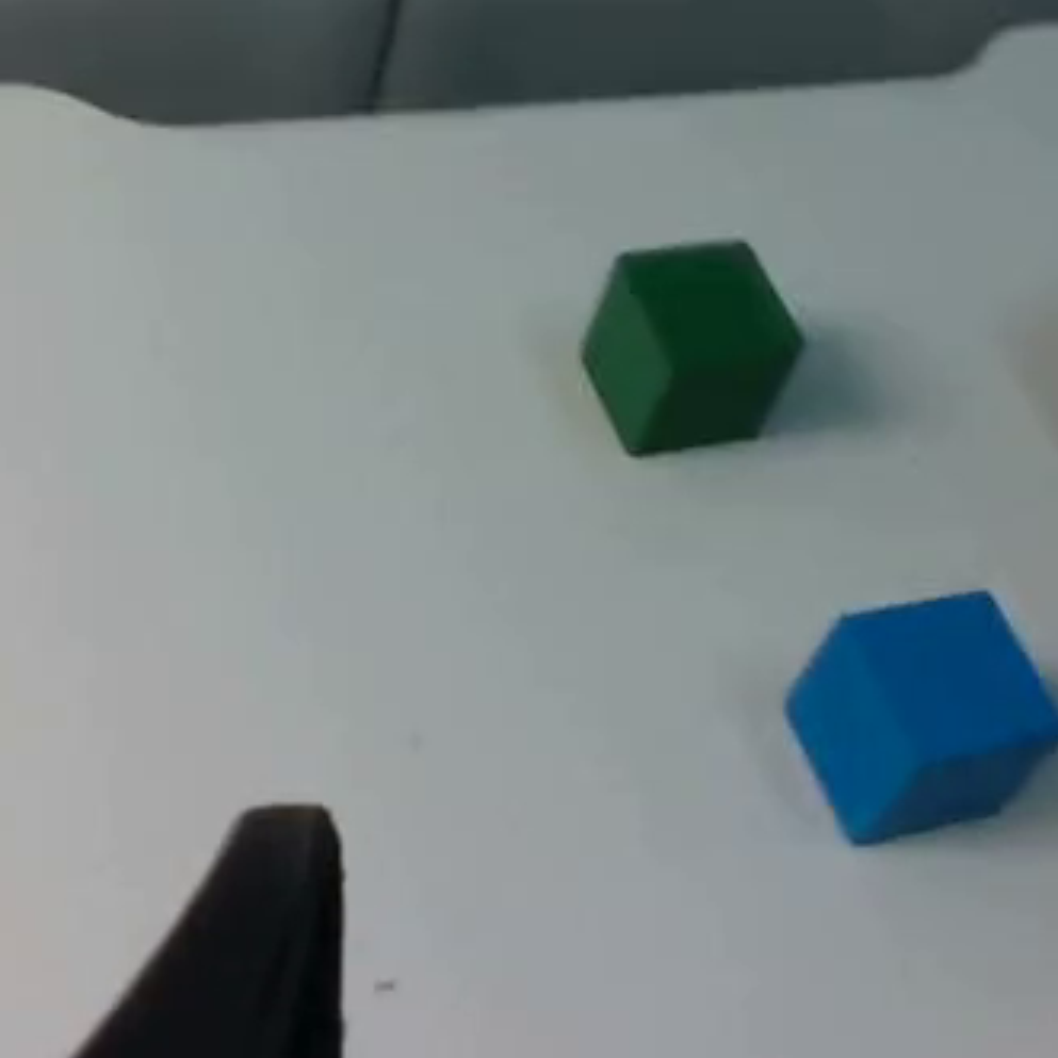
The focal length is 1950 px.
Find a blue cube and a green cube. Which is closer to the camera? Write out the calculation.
Blue cube: pixel (925, 714), depth ≈ 53.7 cm
Green cube: pixel (692, 346), depth ≈ 62.3 cm
Depths: 53.7 < 62.3
Closer: blue cube
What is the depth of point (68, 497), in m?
0.60
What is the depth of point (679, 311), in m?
0.63
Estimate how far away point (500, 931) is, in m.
0.52
